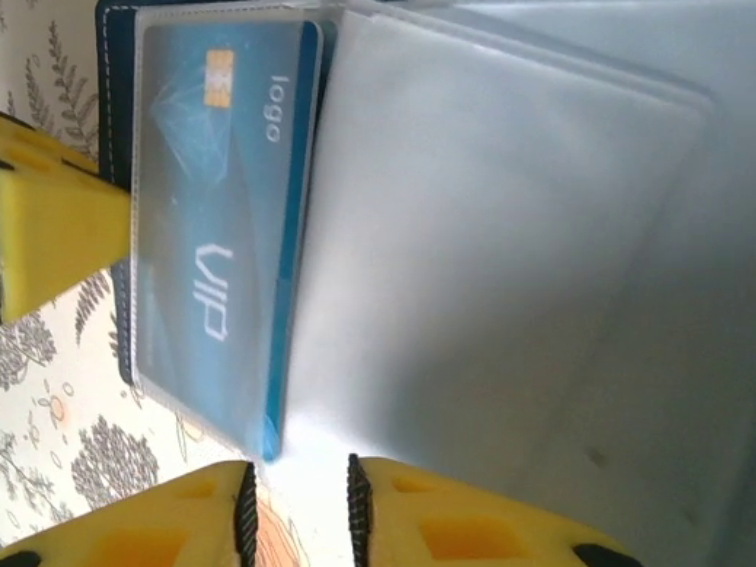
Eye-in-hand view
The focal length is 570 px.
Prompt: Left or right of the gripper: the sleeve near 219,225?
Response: From what I can see, left.

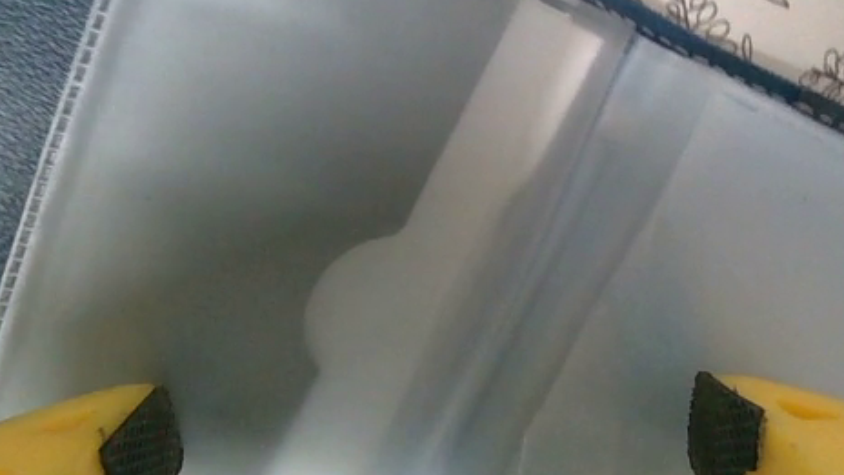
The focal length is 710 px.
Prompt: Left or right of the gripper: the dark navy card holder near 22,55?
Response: From what I can see, left.

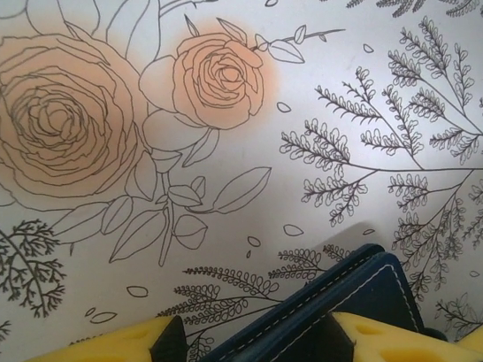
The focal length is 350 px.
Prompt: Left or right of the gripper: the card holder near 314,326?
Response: From what I can see, right.

